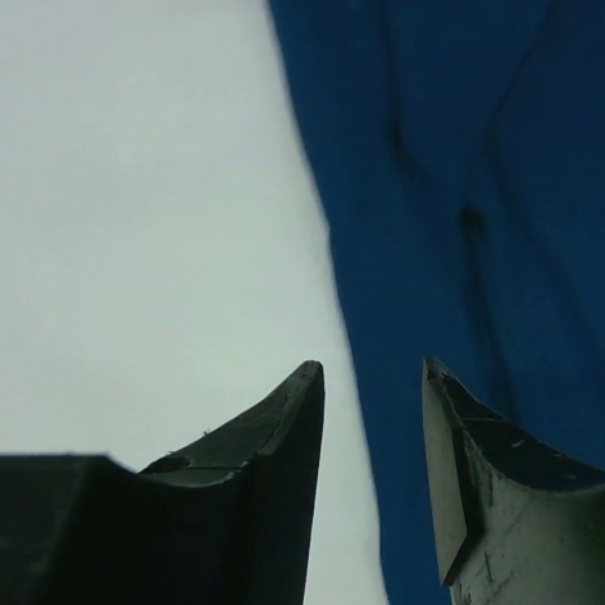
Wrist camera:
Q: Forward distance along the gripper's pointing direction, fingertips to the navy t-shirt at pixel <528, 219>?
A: Still 13.3 centimeters.
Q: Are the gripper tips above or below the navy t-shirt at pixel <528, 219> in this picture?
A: In the picture, the gripper tips are below the navy t-shirt at pixel <528, 219>.
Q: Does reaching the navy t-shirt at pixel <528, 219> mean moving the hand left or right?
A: Right, judging by the image.
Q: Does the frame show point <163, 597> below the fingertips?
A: Yes.
